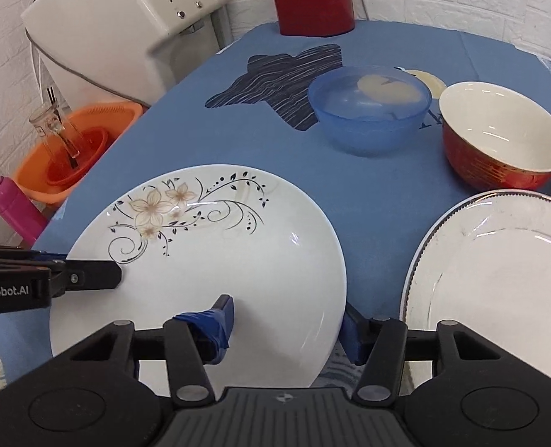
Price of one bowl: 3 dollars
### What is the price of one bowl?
3 dollars

### Give me the range from the camera to the point at <514, 289>. Reply in plain English.
It's about 14 centimeters away.

### Could you tell me how far apart the spot at <119, 72> and the floral plate at <202, 256> really are? Reply in plain English.
roughly 54 centimeters

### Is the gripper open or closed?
The gripper is open.

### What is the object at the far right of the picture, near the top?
It is a bowl that is red on the outside and white on the inside.

### Give the depth of the floral plate at <202, 256> relative to the camera. Reply in plain English.
The floral plate at <202, 256> sits about 17 centimeters away.

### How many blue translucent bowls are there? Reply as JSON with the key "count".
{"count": 1}

